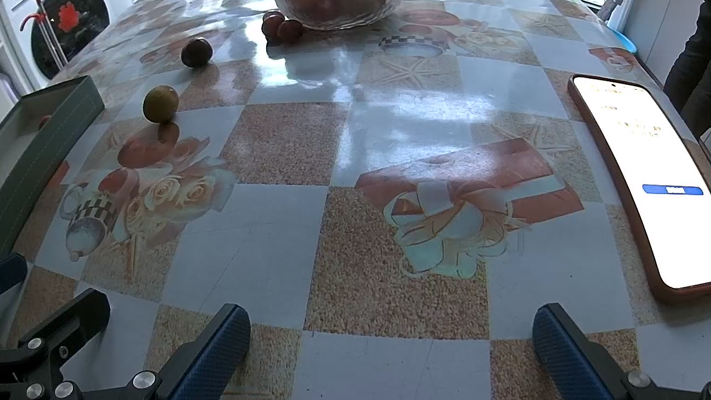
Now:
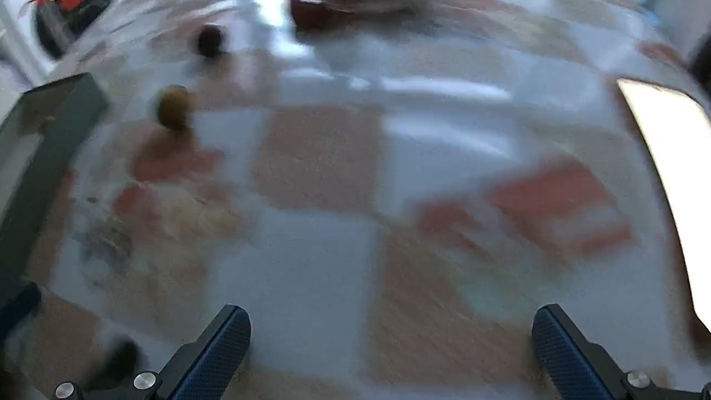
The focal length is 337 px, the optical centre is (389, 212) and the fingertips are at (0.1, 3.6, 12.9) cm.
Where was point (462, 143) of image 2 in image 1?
[417, 132]
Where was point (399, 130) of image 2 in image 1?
[361, 122]
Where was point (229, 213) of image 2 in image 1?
[202, 189]
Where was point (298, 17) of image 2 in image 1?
[274, 33]
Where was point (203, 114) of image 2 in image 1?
[187, 113]
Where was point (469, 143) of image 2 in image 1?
[424, 132]
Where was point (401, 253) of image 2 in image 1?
[353, 219]
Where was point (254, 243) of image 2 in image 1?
[222, 213]
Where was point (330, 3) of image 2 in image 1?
[304, 21]
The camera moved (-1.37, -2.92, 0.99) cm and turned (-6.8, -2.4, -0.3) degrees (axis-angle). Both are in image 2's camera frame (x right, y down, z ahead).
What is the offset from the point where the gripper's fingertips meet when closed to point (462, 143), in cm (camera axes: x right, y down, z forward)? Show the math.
In image 1: (417, 132)
Lens distortion: small
With the camera's turn undone = (417, 132) rotated by (6.8, 2.4, 0.3) degrees = (433, 88)
Shift in y = 88 - 143 = -55 px
Pixels from centre = 88 - 212 = -124 px
Depth = (focal length × move down - pixels from centre × move ahead) / shift = (337 × (-2.92) - (-124) × 0.99) / (-55) = (-984.04 - (-122.76)) / (-55) = -861.28 / (-55) = 15.7 cm
Right of the camera = (x - centre x) × depth / focal length = (462 - 389) × 15.7 / 337 = 3.4 cm
Down from the camera = (y - centre y) × depth / focal length = (143 - 212) × 15.7 / 337 = -3.2 cm
Offset = (right, down, depth) - fingertips = (3.4, -3.2, 15.7) - (0.1, 3.6, 12.9) = (3.3, -6.8, 2.8) cm
Is that point where the fingertips would close? no
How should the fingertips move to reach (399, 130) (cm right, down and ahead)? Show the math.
In image 1: (361, 122)
Lens distortion: small
With the camera's turn undone = (361, 122) rotated by (6.8, 2.4, 0.3) degrees = (375, 78)
Shift in y = 78 - 130 = -52 px
Pixels from centre = 78 - 212 = -134 px
Depth = (focal length × move down - pixels from centre × move ahead) / shift = (337 × (-2.92) - (-134) × 0.99) / (-52) = (-984.04 - (-132.66)) / (-52) = -851.38 / (-52) = 16.4 cm
Right of the camera = (x - centre x) × depth / focal length = (399 - 389) × 16.4 / 337 = 0.5 cm
Down from the camera = (y - centre y) × depth / focal length = (130 - 212) × 16.4 / 337 = -4.0 cm
Offset = (right, down, depth) - fingertips = (0.5, -4.0, 16.4) - (0.1, 3.6, 12.9) = (0.4, -7.6, 3.5) cm
Is that point where the fingertips would close? no
